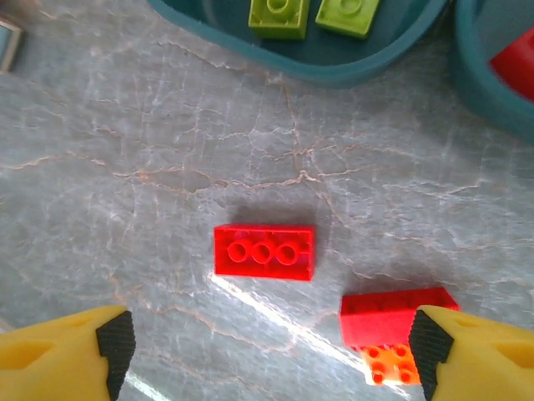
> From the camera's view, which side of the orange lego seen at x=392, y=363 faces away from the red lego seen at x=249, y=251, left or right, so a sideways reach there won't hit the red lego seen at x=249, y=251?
right
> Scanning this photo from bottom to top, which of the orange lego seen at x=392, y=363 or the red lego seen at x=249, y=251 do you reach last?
the red lego
